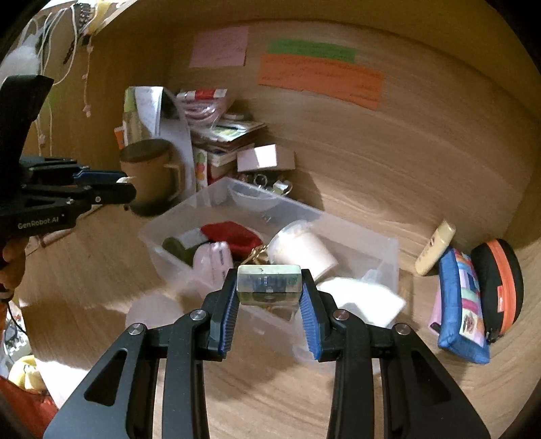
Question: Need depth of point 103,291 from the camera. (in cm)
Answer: 19.8cm

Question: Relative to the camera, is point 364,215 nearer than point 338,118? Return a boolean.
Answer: False

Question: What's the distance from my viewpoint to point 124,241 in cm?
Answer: 26.8cm

